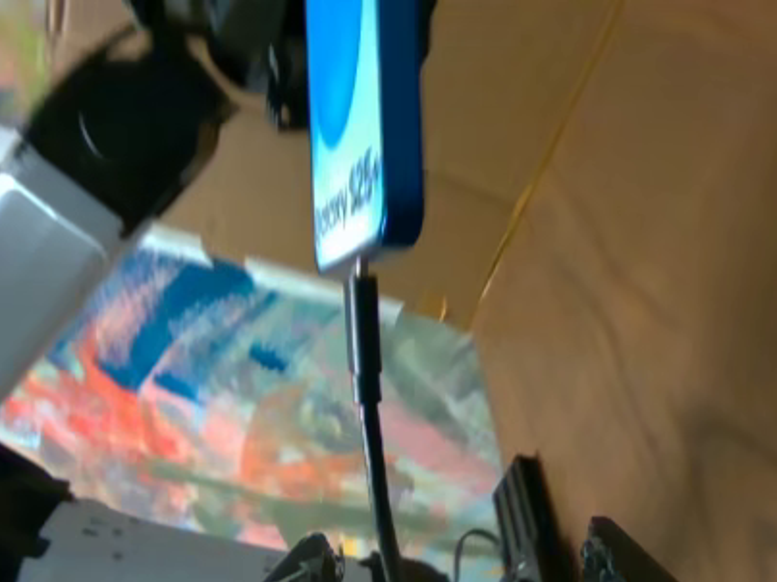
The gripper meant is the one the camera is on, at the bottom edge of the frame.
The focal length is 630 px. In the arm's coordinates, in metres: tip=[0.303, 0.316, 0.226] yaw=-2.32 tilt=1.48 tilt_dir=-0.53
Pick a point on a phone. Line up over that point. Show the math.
Phone: at (365, 51)
Spot straight below the gripper: right of the image
Offset right in the image ≈ 0.047 m (measured parallel to the ground, though from here the point appears left of the landing spot)
Offset up in the image ≈ 0.071 m
Image right, in the arm's axes = (cos(yaw), sin(yaw)) = (cos(-2.32), sin(-2.32)) = (-0.681, -0.732)
Image up, in the arm's axes = (-sin(yaw), cos(yaw)) = (0.732, -0.681)
Move = offset right * image right + offset up * image up = 0.047 * (-0.681, -0.732) + 0.071 * (0.732, -0.681) = (0.020, -0.083) m
Goal = tip + move = (0.303, 0.316) + (0.020, -0.083) = (0.323, 0.233) m
Distance to move = sqrt(0.020^2 + (-0.083)^2) = 0.085 m
Already lined up (within 0.02 m)? 0.085 >= 0.02, so no
